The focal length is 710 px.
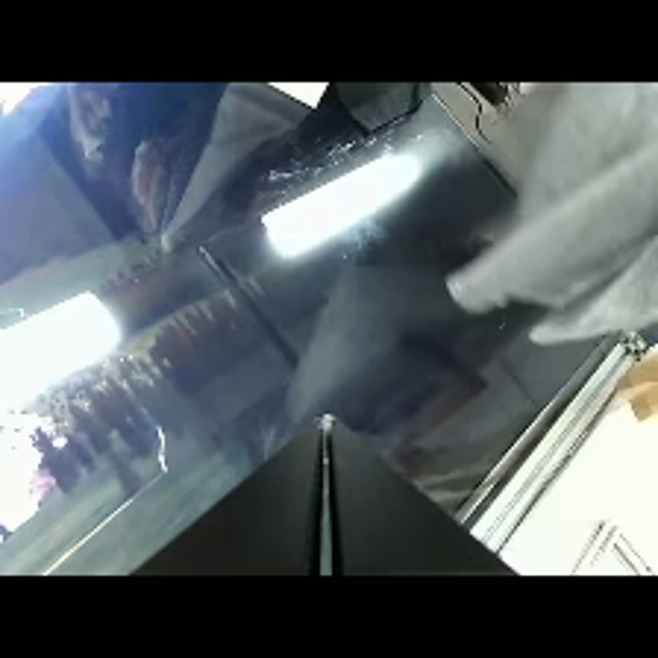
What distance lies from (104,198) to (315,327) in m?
0.265

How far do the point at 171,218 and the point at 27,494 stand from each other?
0.331 meters

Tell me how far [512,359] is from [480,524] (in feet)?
0.787

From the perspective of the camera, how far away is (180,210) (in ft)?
2.538

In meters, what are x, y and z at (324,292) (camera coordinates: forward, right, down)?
(0.821, 0.020, -0.056)

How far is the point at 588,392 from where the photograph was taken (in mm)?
957

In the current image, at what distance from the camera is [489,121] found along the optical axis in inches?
44.57

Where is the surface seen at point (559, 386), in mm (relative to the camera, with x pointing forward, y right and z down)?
(936, 335, 61)

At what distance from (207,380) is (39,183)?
25.8 centimetres

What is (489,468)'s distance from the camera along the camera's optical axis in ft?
2.686

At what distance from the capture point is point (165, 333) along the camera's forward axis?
698 mm

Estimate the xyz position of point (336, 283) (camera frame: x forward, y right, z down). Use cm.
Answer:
(83.6, 3.4, -6.7)

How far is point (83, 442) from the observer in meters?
0.613

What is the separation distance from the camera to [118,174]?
75.4cm

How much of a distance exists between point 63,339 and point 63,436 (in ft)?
0.306

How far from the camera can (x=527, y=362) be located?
0.929 m

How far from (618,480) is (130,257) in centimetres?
66.4

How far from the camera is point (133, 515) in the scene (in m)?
0.597

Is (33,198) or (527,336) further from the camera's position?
(527,336)
